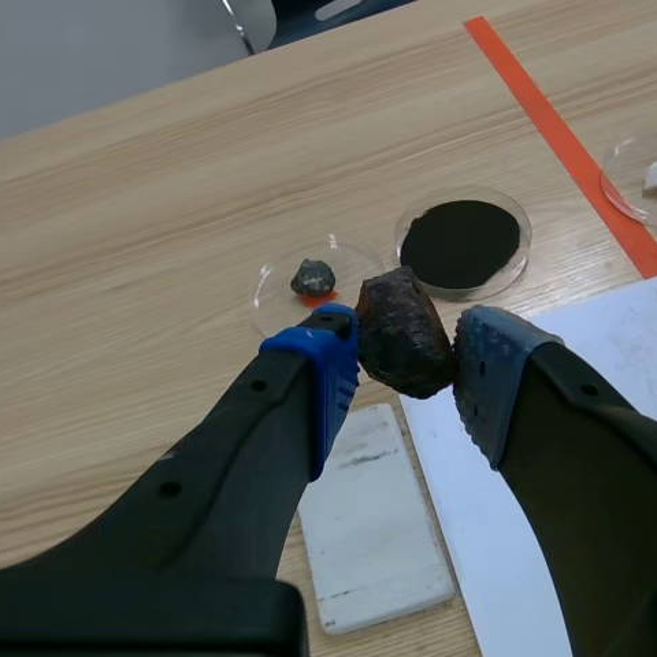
* **the small grey-dark stone width across (inches):** 1.1
* **true distance the small grey-dark stone at pixel x=315, y=278 to the white rectangular slab at pixel x=370, y=515 (inches):** 6.0
